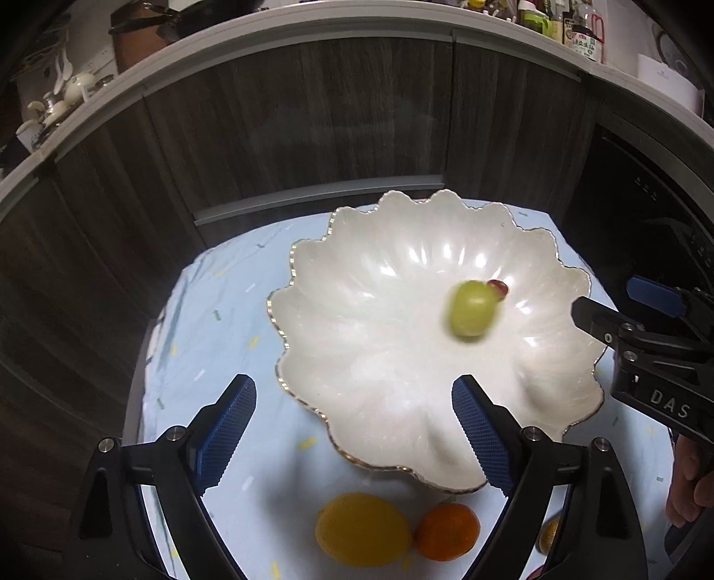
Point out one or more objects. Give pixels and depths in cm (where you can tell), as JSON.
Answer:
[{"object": "yellow lemon", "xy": [361, 534], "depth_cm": 11.4}, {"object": "small red fruit", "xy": [499, 287]}, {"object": "blurred green round fruit", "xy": [471, 313], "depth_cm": 21.9}, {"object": "orange", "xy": [446, 531], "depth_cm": 12.1}]

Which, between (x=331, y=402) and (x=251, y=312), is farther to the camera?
(x=251, y=312)

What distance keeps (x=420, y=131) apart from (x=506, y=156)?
8.93 inches

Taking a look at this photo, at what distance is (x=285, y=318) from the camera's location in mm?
201

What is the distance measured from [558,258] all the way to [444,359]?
0.158 meters

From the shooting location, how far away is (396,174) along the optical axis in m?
0.536

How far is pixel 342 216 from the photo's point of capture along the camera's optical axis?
0.261m

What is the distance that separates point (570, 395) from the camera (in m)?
0.156

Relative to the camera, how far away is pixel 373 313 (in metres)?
0.262

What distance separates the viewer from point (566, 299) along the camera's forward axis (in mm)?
206

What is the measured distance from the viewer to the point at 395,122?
44.0cm

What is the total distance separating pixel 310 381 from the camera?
0.180 meters

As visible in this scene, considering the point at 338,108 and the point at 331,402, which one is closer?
the point at 331,402

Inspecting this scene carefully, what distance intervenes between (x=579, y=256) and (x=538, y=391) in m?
0.237

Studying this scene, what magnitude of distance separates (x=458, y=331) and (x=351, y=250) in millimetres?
129

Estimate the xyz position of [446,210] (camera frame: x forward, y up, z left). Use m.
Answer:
(0.280, 0.104, -0.103)

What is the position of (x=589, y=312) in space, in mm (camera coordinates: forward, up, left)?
(111, -5, -131)
